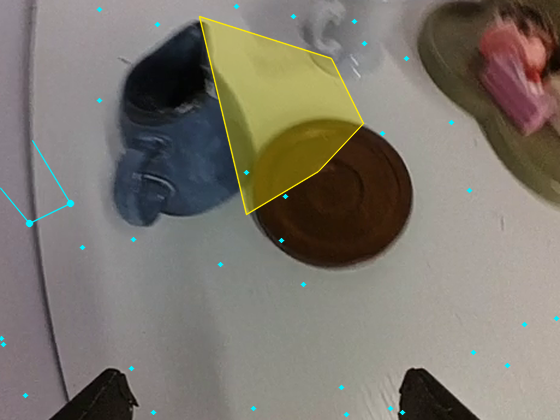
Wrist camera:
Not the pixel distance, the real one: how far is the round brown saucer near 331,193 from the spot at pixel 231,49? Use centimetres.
roughly 15.7 centimetres
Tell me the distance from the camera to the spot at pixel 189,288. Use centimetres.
About 25.1 centimetres from the camera.
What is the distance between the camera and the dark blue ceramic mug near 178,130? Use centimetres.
20.9 centimetres.
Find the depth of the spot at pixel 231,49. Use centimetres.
Estimated at 33.1 centimetres.
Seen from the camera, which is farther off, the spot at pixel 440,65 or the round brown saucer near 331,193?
That's the spot at pixel 440,65.
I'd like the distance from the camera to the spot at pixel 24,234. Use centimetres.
It's 25.1 centimetres away.
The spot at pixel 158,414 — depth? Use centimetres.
It's about 21.9 centimetres away.
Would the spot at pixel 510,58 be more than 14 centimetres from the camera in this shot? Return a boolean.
true
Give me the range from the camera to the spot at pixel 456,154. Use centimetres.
Looks like 29.8 centimetres.
